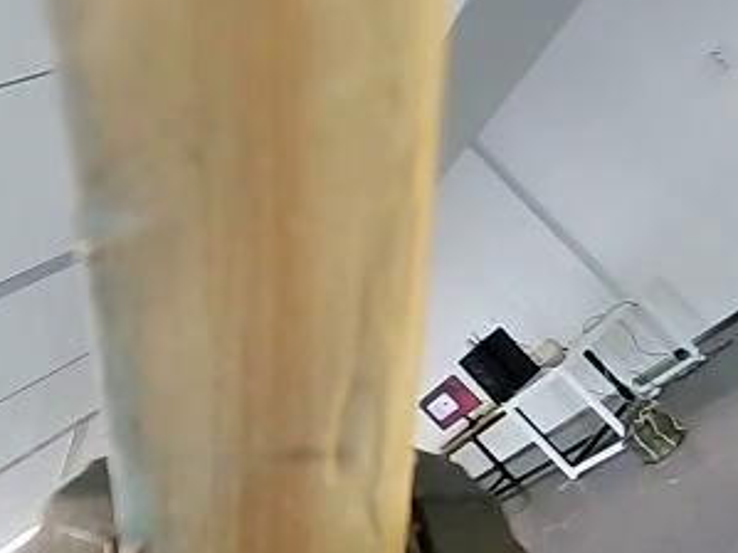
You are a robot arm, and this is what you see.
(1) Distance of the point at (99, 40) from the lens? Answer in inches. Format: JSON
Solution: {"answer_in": 2.0}
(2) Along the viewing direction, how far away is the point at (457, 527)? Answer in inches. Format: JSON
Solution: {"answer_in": 2.7}
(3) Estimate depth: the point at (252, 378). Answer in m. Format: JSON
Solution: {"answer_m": 0.056}
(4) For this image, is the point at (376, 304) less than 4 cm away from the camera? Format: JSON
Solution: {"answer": false}
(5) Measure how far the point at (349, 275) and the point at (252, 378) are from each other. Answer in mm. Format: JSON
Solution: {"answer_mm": 11}
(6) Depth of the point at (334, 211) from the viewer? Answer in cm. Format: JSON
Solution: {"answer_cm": 5.5}
